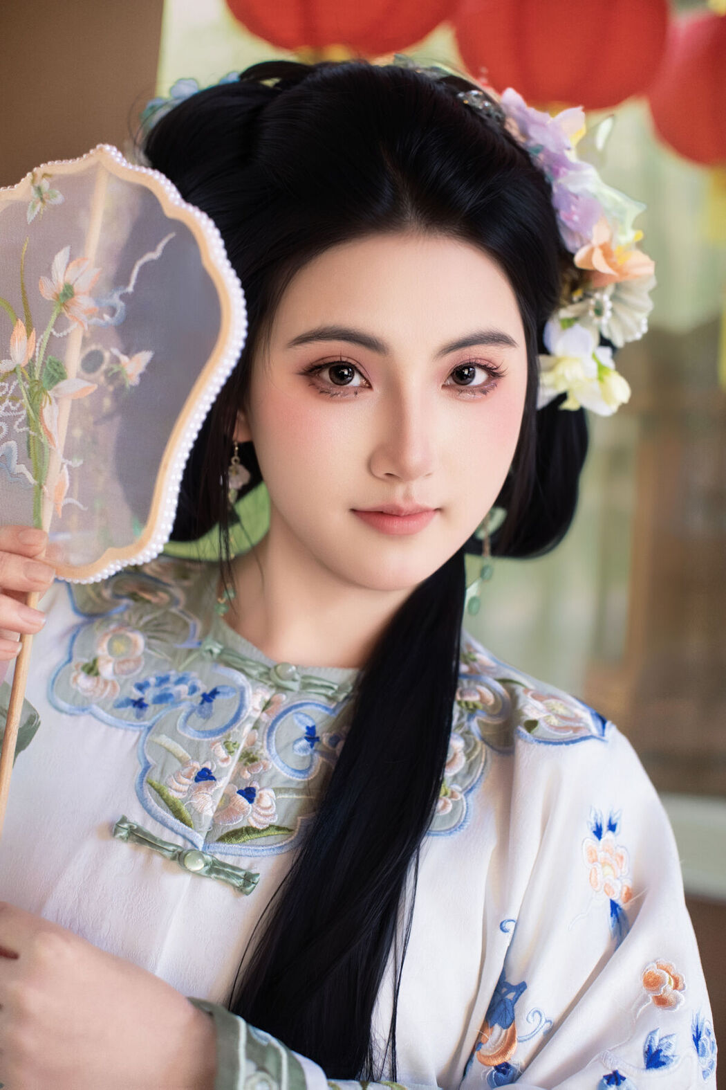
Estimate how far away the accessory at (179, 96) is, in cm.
86.0
